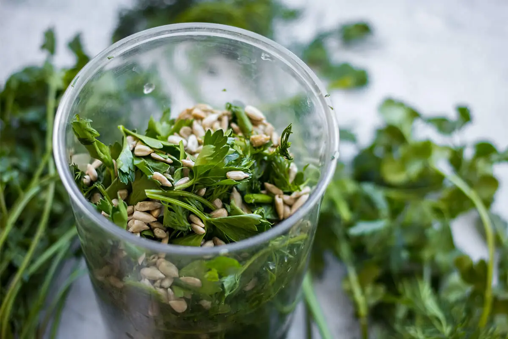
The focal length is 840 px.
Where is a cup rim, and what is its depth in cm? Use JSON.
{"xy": [193, 30], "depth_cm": 30.9}
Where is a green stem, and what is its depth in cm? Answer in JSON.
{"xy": [488, 237], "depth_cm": 36.6}
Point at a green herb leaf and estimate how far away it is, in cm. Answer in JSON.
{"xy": [126, 164], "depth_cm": 27.8}
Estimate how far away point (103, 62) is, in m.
0.297
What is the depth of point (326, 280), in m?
0.389
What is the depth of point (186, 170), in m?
0.287
